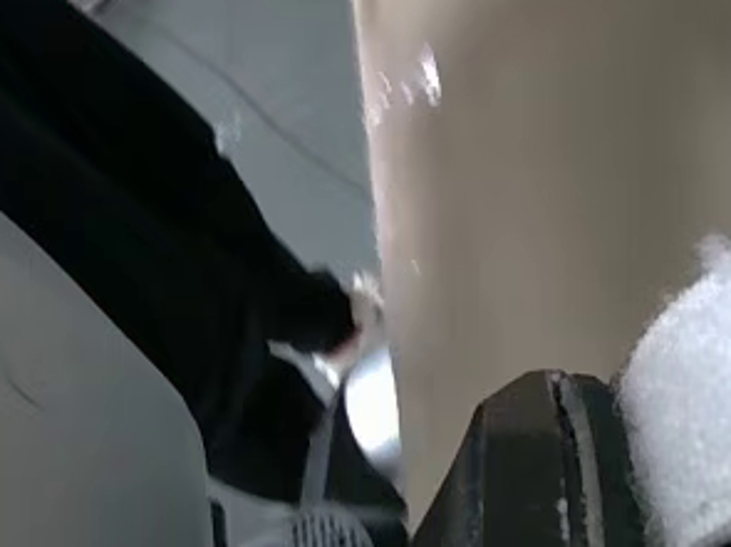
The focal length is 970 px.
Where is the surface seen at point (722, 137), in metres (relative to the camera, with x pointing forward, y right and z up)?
(0.198, 0.075, 0.029)

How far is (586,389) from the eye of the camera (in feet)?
0.249

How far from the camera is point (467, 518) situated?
65 mm

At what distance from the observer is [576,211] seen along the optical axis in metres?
0.216

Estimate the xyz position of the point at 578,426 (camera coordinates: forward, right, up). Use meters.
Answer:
(0.071, 0.016, -0.012)

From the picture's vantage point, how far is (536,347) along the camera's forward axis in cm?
20.7

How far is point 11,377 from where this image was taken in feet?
0.691

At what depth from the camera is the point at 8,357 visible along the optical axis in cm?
21.2

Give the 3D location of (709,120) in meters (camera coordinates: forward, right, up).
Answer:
(0.202, 0.074, 0.033)

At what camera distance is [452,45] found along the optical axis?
10.81 inches

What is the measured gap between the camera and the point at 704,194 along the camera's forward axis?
0.636ft

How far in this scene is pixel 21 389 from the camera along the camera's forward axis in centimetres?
21.2
